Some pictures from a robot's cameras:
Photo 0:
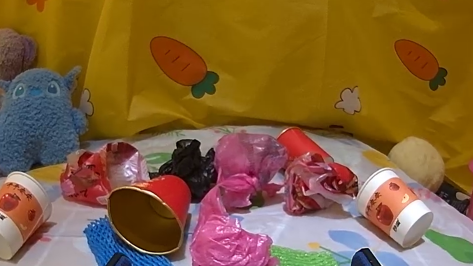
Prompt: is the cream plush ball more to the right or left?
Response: right

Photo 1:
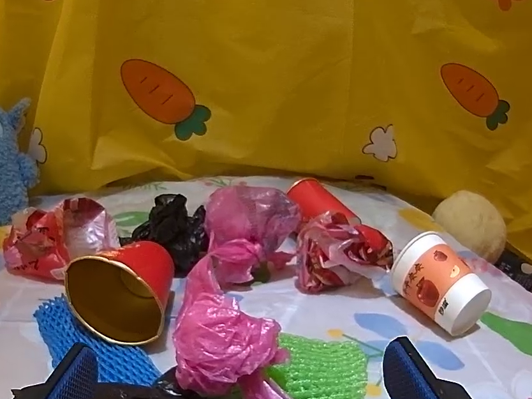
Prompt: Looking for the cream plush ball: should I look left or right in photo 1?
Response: right

